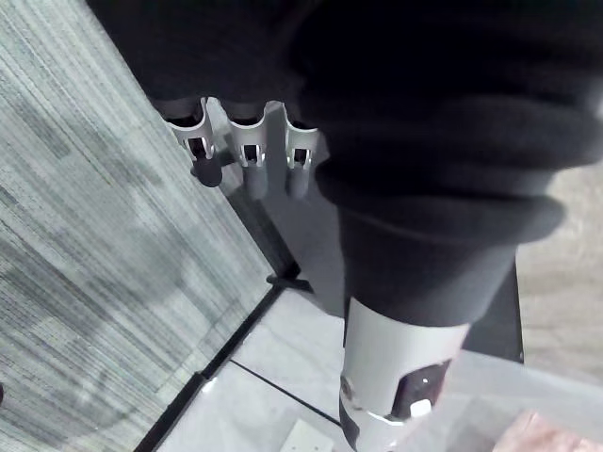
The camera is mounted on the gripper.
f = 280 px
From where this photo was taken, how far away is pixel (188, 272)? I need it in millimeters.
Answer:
746 mm
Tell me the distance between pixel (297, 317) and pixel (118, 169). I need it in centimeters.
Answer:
56.0 cm
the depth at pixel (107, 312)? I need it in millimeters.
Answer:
620 mm
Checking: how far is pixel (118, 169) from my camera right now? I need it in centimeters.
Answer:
61.8 cm
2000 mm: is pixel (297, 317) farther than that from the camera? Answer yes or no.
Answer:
no
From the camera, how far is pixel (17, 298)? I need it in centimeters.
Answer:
51.4 cm
